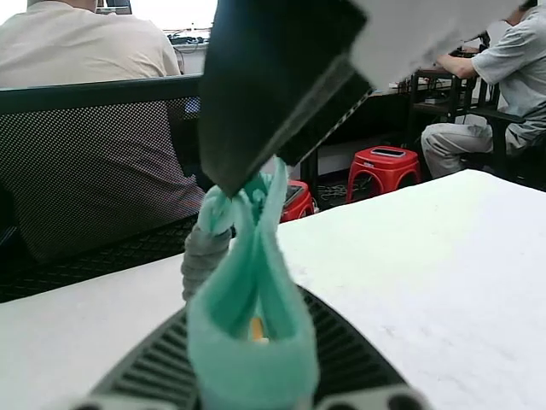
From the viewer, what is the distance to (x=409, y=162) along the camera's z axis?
1.90m
